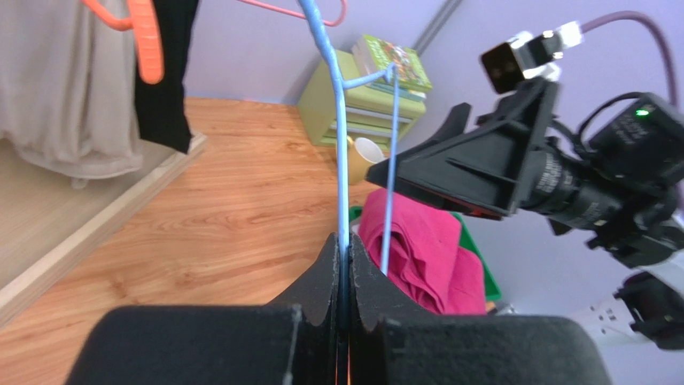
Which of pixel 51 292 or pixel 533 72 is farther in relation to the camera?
pixel 51 292

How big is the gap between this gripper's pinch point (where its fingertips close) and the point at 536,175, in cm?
18.3

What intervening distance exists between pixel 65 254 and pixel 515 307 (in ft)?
3.10

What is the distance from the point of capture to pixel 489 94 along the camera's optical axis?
2.934 ft

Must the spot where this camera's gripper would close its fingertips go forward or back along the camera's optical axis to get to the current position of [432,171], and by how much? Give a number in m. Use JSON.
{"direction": "forward", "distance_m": 0.080}

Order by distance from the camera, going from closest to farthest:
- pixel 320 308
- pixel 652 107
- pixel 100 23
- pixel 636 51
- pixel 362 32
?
pixel 320 308 → pixel 652 107 → pixel 100 23 → pixel 636 51 → pixel 362 32

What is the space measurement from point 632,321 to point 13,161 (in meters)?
0.94

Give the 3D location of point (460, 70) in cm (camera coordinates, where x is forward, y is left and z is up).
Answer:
(94.6, -31.1, 34.2)

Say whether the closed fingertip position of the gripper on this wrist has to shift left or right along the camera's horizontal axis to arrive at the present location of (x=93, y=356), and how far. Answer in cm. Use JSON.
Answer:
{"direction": "left", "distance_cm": 2.2}

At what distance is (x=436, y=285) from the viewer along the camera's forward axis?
591 mm

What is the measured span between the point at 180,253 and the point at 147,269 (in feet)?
0.17

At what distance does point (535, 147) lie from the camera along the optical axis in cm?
23.3

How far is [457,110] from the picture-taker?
322mm

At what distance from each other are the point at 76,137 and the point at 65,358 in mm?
268

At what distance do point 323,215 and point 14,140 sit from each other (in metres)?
0.52

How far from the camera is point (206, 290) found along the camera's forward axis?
54.9 centimetres

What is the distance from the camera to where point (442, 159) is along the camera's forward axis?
0.23 m

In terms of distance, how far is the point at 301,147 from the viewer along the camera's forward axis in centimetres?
87.7

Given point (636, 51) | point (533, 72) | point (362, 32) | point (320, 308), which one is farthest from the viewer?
point (362, 32)

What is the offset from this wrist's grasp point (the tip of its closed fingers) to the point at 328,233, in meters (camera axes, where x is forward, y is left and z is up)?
(0.602, 0.039, -0.063)

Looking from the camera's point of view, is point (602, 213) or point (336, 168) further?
point (336, 168)

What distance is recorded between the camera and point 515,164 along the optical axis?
0.782ft

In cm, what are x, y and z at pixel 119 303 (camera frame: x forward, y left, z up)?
(47.8, 31.7, -15.0)

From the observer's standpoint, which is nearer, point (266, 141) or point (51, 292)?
point (51, 292)

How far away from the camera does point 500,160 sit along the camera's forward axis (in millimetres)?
238

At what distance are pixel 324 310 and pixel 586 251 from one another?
34.94 inches

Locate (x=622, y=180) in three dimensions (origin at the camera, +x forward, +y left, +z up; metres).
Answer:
(0.263, -0.212, 0.012)
